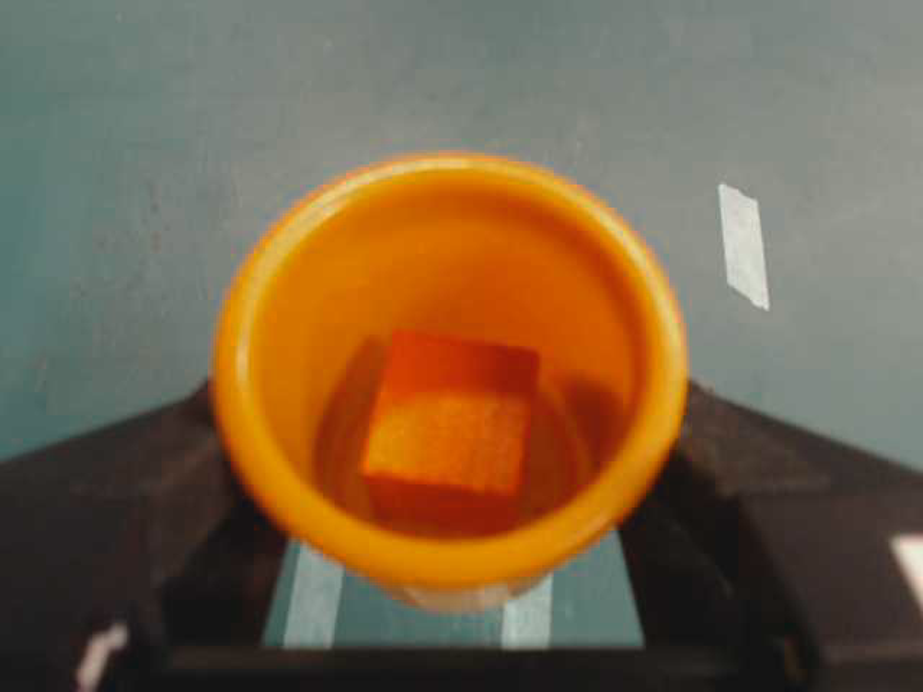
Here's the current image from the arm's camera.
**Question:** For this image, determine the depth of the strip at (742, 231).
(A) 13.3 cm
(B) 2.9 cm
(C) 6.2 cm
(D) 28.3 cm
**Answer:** (D) 28.3 cm

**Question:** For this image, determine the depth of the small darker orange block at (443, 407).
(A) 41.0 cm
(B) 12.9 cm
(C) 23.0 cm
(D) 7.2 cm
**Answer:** (B) 12.9 cm

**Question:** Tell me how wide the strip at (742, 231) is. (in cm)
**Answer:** 1.2 cm

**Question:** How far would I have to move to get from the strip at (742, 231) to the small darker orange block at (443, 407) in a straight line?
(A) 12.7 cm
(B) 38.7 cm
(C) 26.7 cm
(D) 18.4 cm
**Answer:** (D) 18.4 cm

